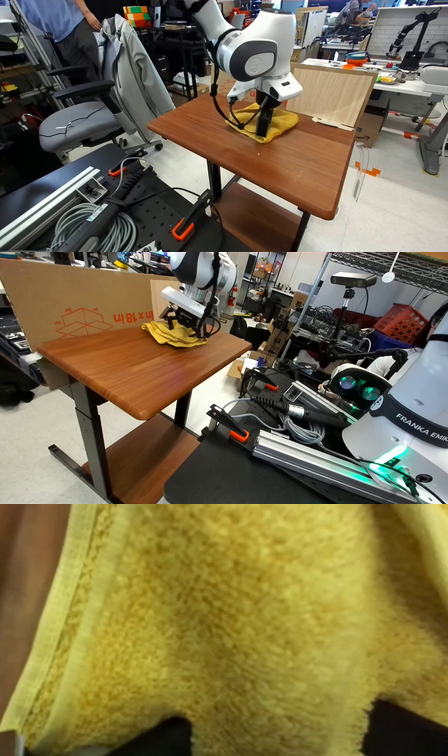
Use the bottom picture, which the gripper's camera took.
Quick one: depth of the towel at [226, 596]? The camera is 11.2 cm from the towel at [226, 596].
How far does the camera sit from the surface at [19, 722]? 10.8 cm or so.
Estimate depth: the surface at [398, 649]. Roughly 13.1 cm from the viewpoint.
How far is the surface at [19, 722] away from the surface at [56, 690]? Best guess: 1.5 cm.
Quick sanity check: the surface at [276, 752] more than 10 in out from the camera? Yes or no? no
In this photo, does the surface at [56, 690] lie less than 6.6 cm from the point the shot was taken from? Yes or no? no
